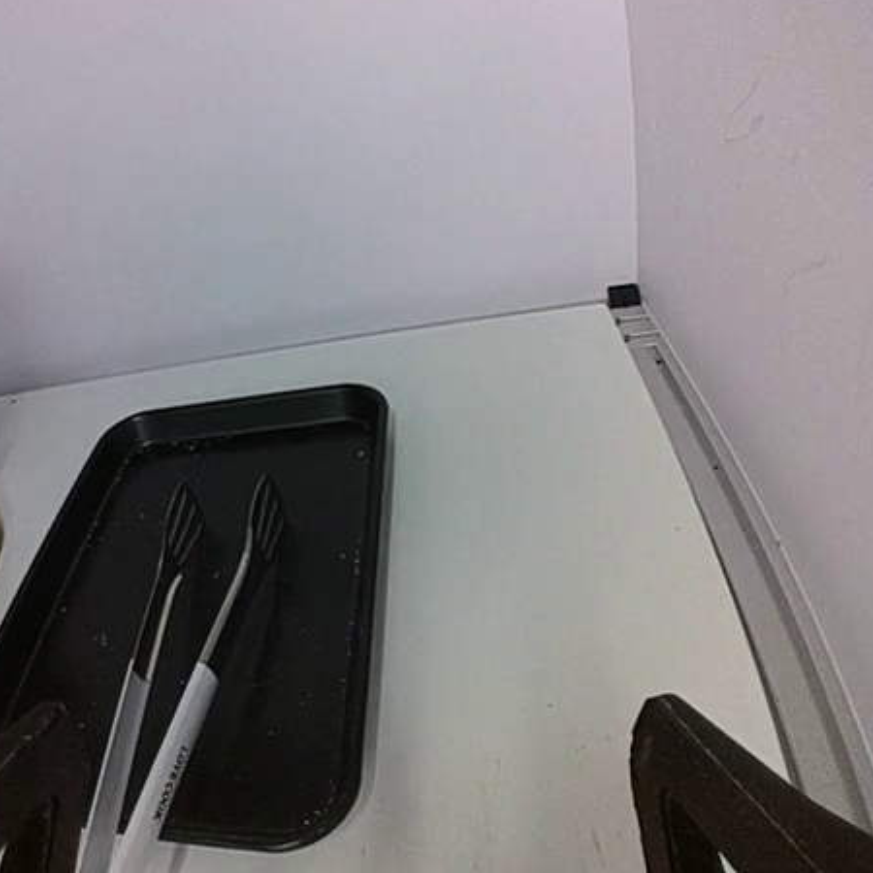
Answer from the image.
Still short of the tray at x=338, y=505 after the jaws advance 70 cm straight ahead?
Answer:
No
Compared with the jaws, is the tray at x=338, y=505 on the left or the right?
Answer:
Left
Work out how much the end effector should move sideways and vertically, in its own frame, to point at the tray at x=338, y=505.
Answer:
Left 1.2 cm, down 16.5 cm
